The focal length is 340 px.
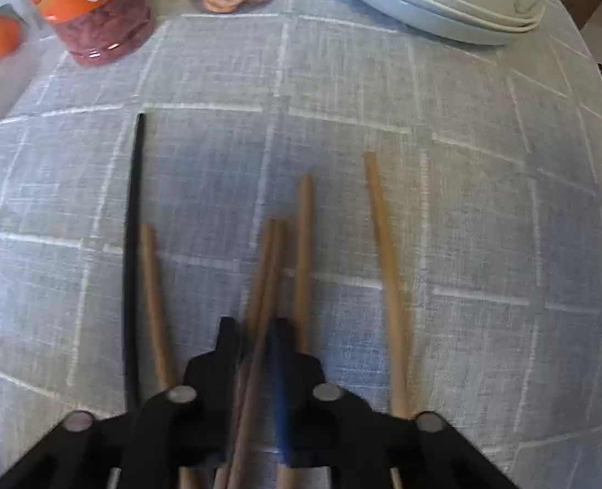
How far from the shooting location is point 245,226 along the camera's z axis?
0.437 feet

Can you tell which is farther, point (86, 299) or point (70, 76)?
point (70, 76)

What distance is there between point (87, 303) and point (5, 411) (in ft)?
0.27

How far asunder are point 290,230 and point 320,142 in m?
0.04

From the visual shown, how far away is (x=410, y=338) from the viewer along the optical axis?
5.08 inches

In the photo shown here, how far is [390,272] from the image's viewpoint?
134 mm

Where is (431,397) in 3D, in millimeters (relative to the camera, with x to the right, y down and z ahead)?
(57, 63, 125)

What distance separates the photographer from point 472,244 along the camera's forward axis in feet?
0.46

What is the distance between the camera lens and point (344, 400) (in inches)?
3.04

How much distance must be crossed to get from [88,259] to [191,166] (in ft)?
0.20

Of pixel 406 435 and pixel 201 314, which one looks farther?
pixel 201 314

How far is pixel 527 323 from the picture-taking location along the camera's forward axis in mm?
135

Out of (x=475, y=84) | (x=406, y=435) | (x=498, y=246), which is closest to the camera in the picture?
(x=406, y=435)

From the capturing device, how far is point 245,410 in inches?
4.58

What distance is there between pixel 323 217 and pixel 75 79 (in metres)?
0.16

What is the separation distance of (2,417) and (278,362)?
0.491 feet

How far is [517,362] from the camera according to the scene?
0.13 m

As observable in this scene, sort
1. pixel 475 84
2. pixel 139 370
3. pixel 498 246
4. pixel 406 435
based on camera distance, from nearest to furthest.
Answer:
pixel 406 435 → pixel 139 370 → pixel 498 246 → pixel 475 84

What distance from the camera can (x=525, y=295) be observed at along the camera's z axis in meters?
0.14

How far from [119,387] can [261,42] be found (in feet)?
0.59

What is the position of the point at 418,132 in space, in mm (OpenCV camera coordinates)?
(58, -53, 150)

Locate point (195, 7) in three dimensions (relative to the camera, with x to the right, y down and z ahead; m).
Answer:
(-0.058, -0.145, 0.160)
